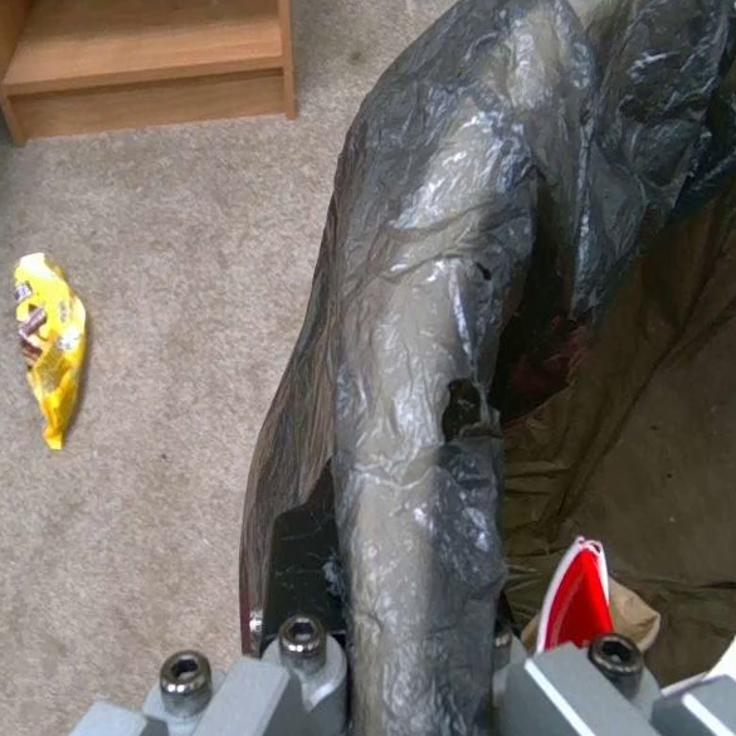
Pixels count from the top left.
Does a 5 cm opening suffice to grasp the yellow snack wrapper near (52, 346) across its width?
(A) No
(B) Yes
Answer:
A
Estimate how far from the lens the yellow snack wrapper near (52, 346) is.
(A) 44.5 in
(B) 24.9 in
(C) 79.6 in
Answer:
B
